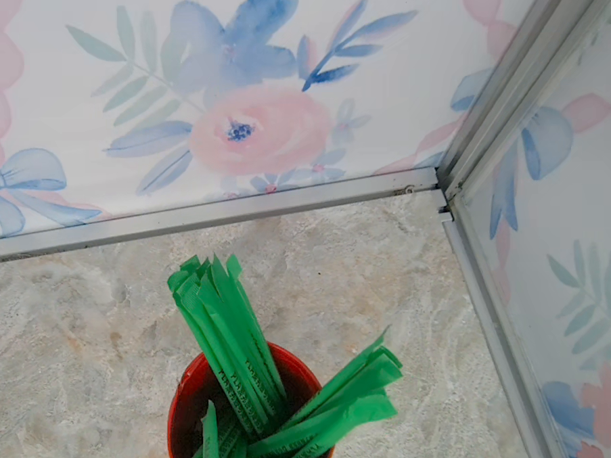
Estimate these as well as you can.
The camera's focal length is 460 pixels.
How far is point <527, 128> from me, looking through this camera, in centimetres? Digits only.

48.8

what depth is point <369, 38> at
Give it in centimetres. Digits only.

41.6

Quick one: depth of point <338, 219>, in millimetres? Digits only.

525

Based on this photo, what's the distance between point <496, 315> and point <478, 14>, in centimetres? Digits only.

27.7

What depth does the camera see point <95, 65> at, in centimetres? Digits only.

35.8

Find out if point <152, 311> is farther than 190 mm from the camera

Yep

